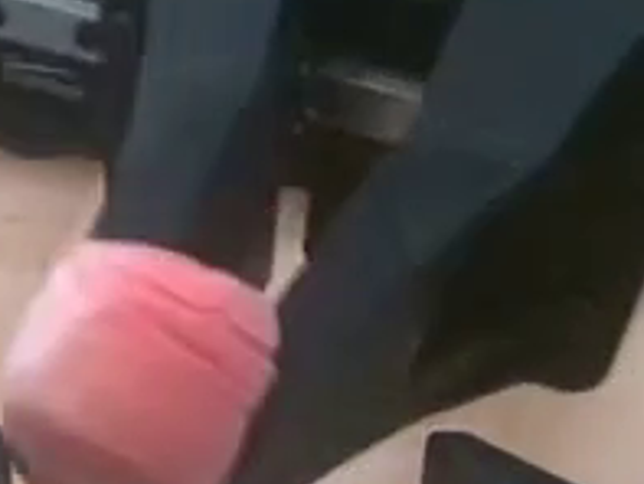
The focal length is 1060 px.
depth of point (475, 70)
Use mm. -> Its depth is about 138 millimeters.
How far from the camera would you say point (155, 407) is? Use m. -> Close to 0.097 meters.
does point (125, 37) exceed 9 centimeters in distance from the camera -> yes
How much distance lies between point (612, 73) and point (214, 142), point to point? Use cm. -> Straight line: 4.8 centimeters.
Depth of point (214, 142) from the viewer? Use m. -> I'd estimate 0.131 meters.
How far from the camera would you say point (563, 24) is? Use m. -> The camera is 0.139 meters from point (563, 24).
